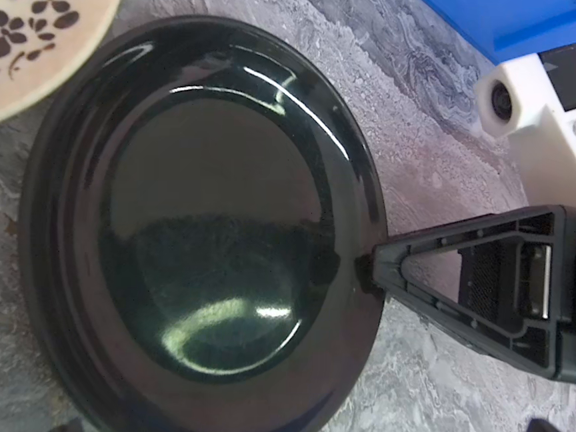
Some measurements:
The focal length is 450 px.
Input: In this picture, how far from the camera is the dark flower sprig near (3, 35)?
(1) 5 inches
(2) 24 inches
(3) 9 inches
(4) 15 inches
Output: 1
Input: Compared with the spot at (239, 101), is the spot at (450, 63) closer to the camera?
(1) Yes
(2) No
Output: 2
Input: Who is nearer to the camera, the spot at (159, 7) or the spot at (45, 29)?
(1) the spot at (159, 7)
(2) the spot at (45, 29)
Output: 2
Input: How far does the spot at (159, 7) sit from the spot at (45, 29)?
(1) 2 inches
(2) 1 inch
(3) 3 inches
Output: 1
